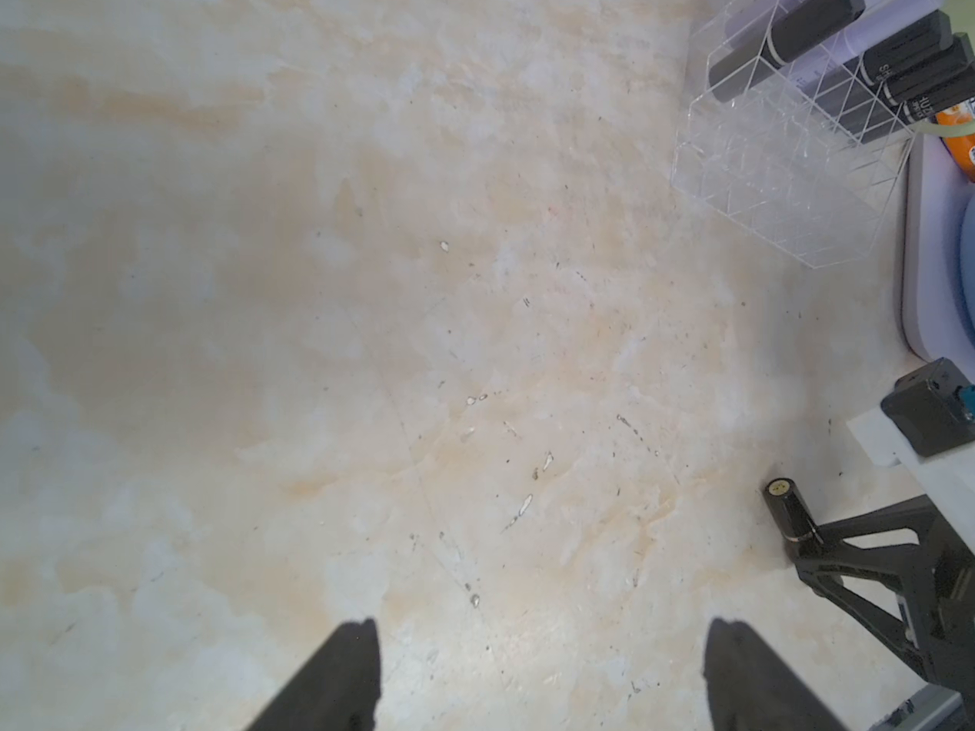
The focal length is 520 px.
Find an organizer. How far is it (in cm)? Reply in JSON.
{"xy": [769, 160], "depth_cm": 34.8}
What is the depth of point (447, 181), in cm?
22.5
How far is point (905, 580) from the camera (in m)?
0.256
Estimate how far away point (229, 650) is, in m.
0.170
